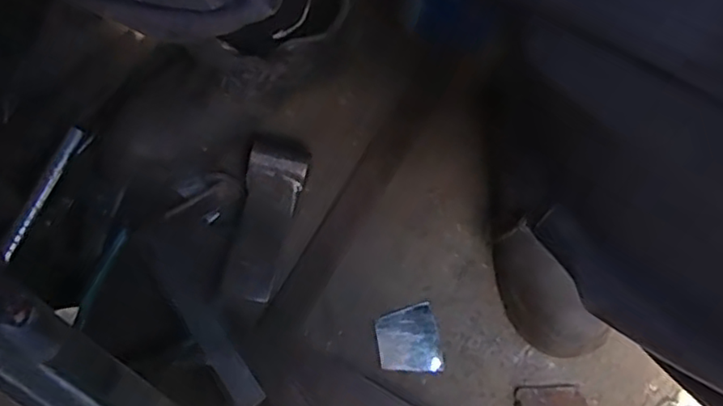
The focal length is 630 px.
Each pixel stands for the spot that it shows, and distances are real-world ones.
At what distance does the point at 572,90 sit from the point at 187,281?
43.8cm

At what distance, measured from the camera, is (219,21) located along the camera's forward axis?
473 millimetres

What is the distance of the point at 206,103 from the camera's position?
0.582 meters

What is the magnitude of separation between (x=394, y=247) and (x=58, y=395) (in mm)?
401

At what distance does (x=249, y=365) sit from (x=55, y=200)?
0.850ft

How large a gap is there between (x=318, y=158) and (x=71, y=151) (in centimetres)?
25.7

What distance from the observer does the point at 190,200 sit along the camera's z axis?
64.2 centimetres

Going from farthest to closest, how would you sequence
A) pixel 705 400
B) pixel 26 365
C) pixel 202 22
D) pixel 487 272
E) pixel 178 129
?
pixel 487 272 > pixel 178 129 > pixel 202 22 > pixel 26 365 > pixel 705 400

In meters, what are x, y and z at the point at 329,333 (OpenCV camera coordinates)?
(-0.032, 0.127, 0.611)

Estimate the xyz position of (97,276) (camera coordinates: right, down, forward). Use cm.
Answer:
(-24.4, 6.7, 56.2)

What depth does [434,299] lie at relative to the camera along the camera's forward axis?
629mm

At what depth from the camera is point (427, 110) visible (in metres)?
0.691

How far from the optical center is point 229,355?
57.9 cm

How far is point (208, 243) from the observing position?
62.9cm

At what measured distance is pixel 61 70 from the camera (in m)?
0.684

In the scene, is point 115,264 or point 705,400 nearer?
point 705,400

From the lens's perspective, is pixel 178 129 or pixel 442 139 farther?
pixel 442 139

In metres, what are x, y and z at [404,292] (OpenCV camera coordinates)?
(0.041, 0.089, 0.632)

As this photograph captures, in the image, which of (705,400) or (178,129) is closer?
(705,400)

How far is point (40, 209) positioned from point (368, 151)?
1.120 ft

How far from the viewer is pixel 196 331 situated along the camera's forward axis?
1.928 feet

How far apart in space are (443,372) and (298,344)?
14.1cm

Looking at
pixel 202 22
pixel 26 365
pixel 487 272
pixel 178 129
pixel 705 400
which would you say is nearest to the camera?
pixel 705 400
